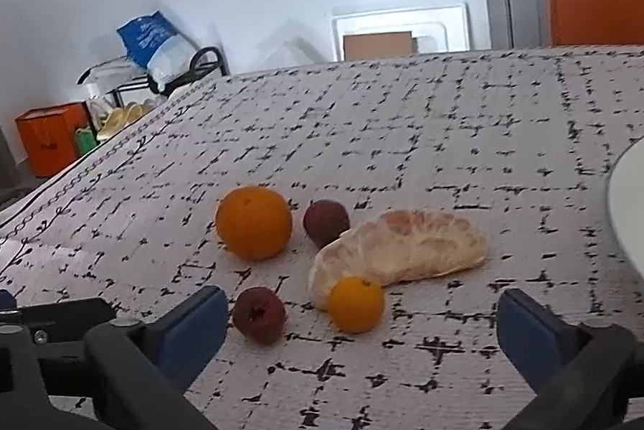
how wide would u say the orange at pixel x=255, y=219 is
1. 195 millimeters
2. 117 millimeters
3. 70 millimeters
4. 42 millimeters
Answer: 4.
Need depth of the dark red fruit at pixel x=259, y=313 from the camera.
1. 1055 millimeters
2. 105 millimeters
3. 489 millimeters
4. 226 millimeters
Answer: 4.
Find the distance between the orange at pixel x=255, y=219 and the dark red fruit at pixel x=259, y=313.
1. 44 millimeters
2. 63 millimeters
Answer: 2.
How wide is the dark red fruit at pixel x=259, y=313, so I know how far to open the claw?
1. 26 millimeters
2. 48 millimeters
Answer: 1.
